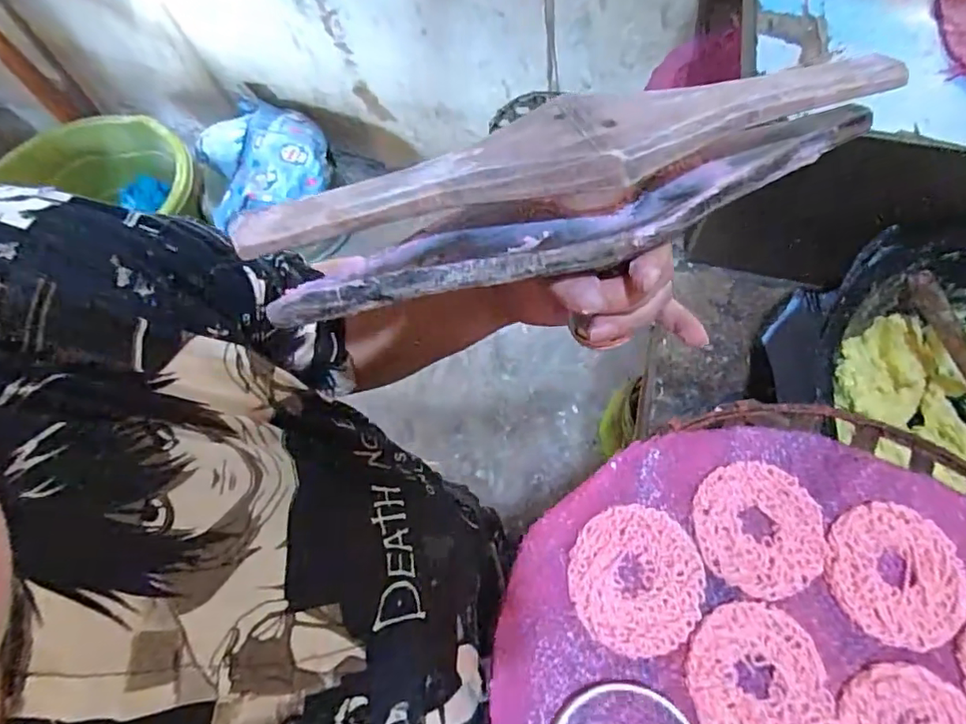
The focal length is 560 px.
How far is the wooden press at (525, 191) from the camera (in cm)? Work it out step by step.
Endpoints: (232, 246), (905, 77)
True span ≈ 27.1 cm
Apparent span = √((905 − 232)² + (246 − 77)²) = 694 px
Distance = focal length × true span ÷ apparent span = 560 × 27.1 ÷ 694 = 21.9 cm
